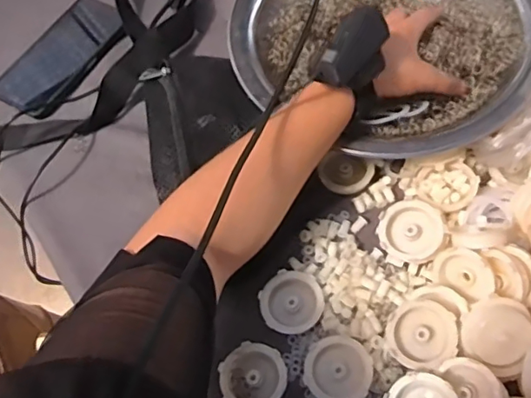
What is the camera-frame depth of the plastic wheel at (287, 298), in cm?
46.1
